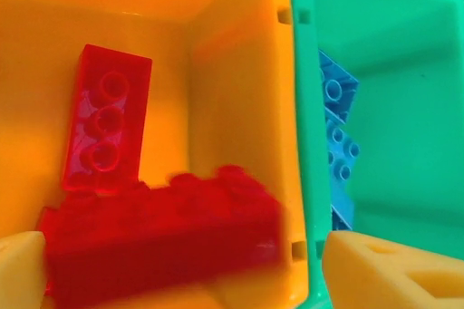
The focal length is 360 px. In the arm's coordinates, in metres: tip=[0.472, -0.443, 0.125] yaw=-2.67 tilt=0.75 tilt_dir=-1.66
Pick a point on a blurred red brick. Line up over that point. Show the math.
Blurred red brick: pixel (161, 246)
Where the gripper would land: (178, 248)
Gap right in the picture ~ -0.005 m
Gap up in the picture ~ 0.001 m
Picture right, in the arm's axes = (cos(yaw), sin(yaw)) = (cos(-2.67), sin(-2.67)) = (-0.891, -0.454)
Picture up, in the arm's axes = (-sin(yaw), cos(yaw)) = (0.454, -0.891)
Move = gap right * picture right + gap up * picture up = -0.005 * (-0.891, -0.454) + 0.001 * (0.454, -0.891) = (0.005, 0.001) m
Goal = tip + move = (0.472, -0.443) + (0.005, 0.001) = (0.477, -0.442) m
Length of the move = sqrt(0.005**2 + 0.001**2) = 0.005 m
Already lined up (within 0.02 m)? 0.005 < 0.02, so yes
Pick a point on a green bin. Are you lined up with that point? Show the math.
Green bin: pixel (405, 79)
Where the gripper would land: (178, 248)
Gap right in the picture ~ 0.164 m
Gap up in the picture ~ 0.075 m
Picture right, in the arm's axes = (cos(yaw), sin(yaw)) = (cos(-2.67), sin(-2.67)) = (-0.891, -0.454)
Picture up, in the arm's axes = (-sin(yaw), cos(yaw)) = (0.454, -0.891)
Move = gap right * picture right + gap up * picture up = 0.164 * (-0.891, -0.454) + 0.075 * (0.454, -0.891) = (-0.112, -0.141) m
Goal = tip + move = (0.472, -0.443) + (-0.112, -0.141) = (0.360, -0.584) m
Length of the move = sqrt((-0.112)**2 + (-0.141)**2) = 0.180 m
Lined up (within 0.02 m)? 0.180 >= 0.02, so no
